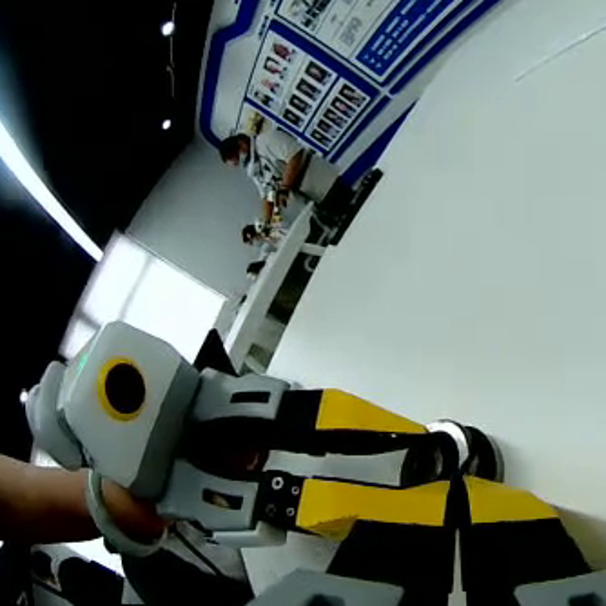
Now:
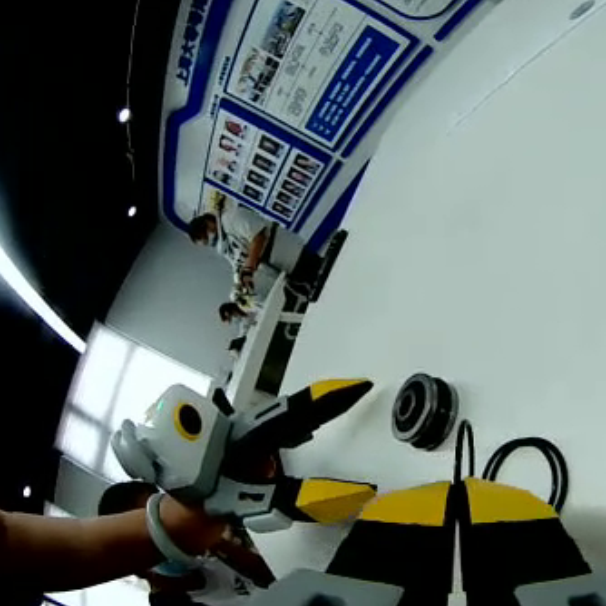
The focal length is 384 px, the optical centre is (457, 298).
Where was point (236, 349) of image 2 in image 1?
[254, 272]
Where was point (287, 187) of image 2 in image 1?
[329, 116]
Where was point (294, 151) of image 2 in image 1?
[341, 81]
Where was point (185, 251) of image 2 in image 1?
[216, 169]
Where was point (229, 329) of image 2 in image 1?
[250, 251]
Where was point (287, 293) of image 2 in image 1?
[313, 223]
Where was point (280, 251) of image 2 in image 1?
[312, 179]
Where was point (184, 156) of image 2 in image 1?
[226, 74]
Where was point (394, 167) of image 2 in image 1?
[447, 107]
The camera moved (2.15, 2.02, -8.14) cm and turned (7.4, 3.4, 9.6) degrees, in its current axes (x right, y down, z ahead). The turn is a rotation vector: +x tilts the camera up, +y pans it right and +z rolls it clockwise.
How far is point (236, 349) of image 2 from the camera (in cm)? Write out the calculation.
Same point in image 1: (254, 272)
Lens distortion: too large to triangulate
Depth by eye ≈ 292.6 cm
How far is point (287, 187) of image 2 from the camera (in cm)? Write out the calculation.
Same point in image 1: (329, 116)
Lens distortion: too large to triangulate
Depth by eye ≈ 321.0 cm
